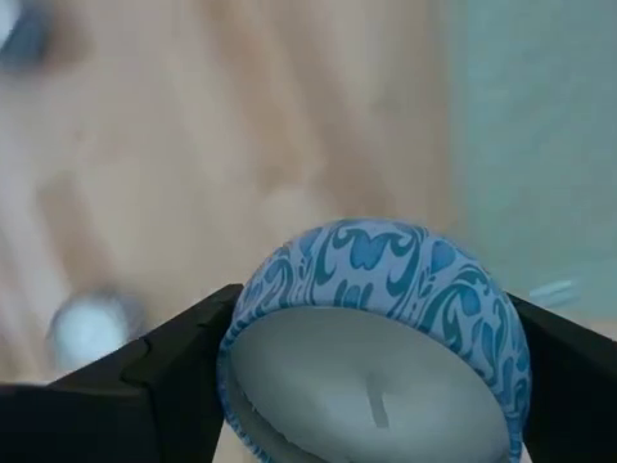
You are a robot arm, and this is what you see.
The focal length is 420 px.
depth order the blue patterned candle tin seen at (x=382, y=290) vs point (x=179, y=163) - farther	point (x=179, y=163)
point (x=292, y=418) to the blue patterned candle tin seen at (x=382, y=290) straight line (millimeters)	47
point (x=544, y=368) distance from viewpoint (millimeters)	78
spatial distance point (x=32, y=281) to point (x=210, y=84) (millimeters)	212
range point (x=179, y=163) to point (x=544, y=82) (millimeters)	269
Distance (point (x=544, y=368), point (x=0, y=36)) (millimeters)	373
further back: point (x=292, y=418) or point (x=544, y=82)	point (x=544, y=82)
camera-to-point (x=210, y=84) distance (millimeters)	313
